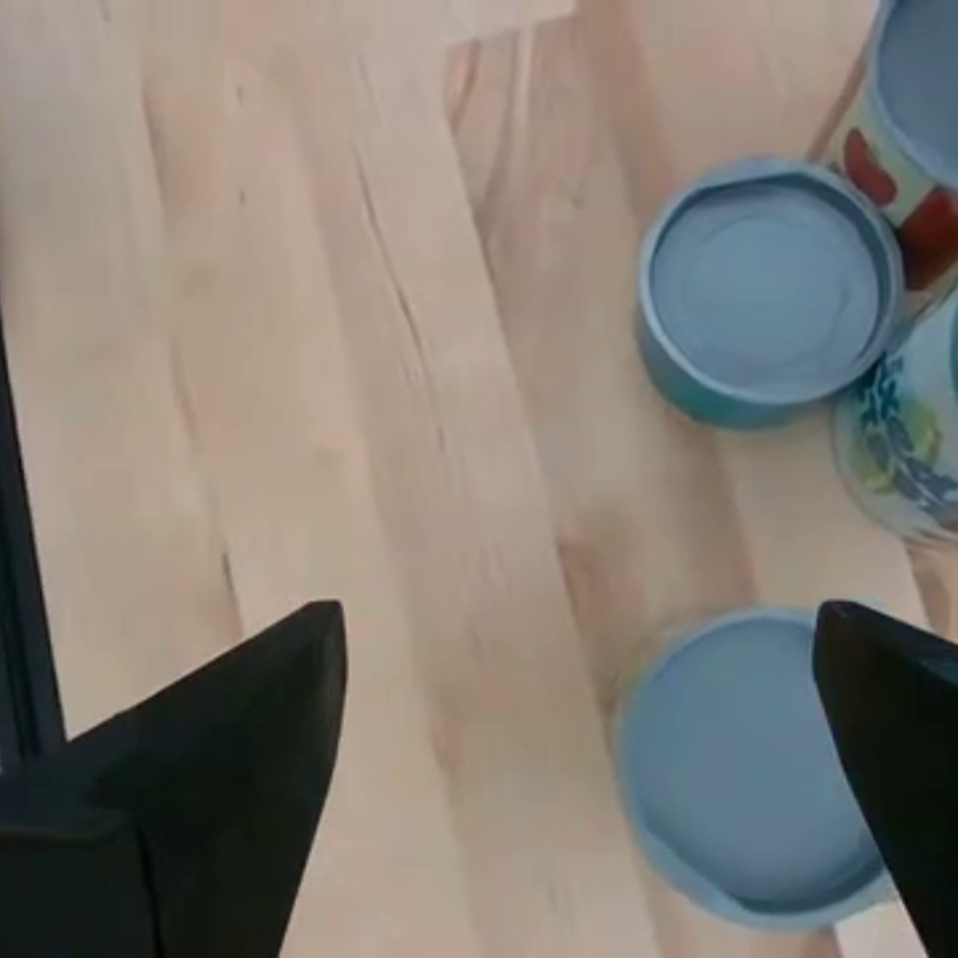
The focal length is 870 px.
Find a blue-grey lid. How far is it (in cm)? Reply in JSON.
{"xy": [770, 270], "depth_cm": 22.0}
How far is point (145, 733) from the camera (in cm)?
7.0
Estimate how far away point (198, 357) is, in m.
0.26
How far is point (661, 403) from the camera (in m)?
0.24
